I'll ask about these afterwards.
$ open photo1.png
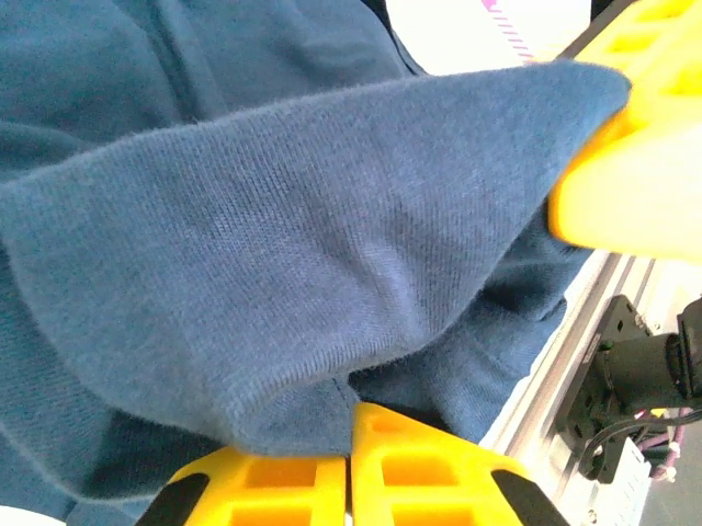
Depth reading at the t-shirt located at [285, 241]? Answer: roughly 59 millimetres
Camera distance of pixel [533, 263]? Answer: roughly 88 millimetres
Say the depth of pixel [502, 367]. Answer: roughly 96 millimetres
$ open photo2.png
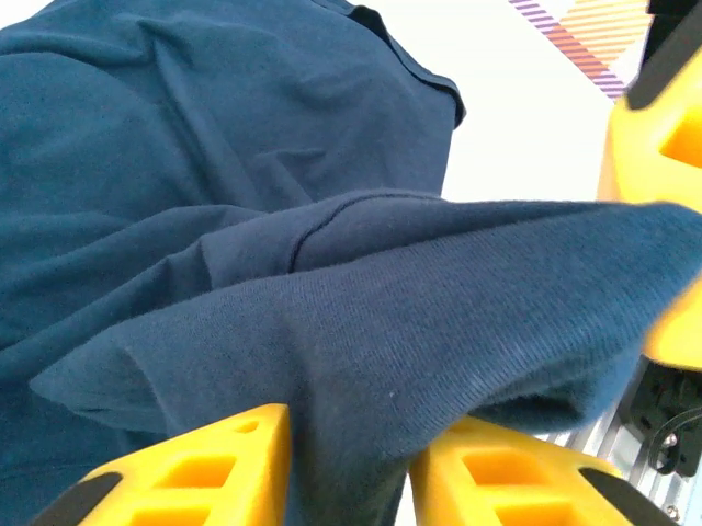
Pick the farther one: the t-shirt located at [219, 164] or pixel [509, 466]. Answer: the t-shirt located at [219, 164]
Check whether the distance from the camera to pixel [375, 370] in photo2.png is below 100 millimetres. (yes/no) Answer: yes
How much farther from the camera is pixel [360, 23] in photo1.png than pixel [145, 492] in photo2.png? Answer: 301 millimetres
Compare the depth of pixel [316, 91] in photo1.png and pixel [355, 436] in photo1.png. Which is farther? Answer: pixel [316, 91] in photo1.png
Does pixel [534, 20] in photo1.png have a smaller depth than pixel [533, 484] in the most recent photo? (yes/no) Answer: no
